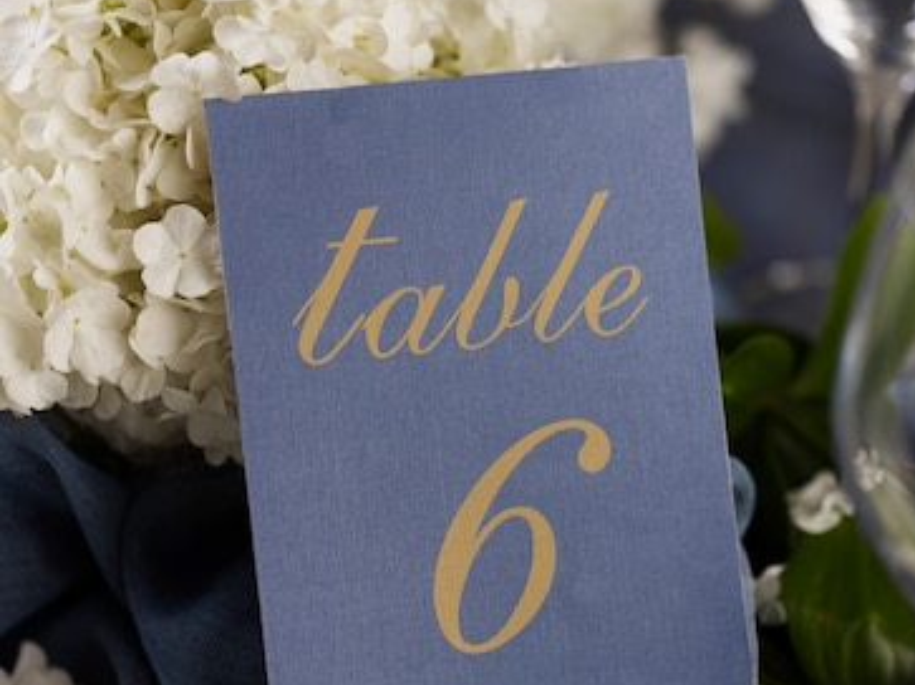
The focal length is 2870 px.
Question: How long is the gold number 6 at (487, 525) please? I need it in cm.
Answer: About 5.5 cm.

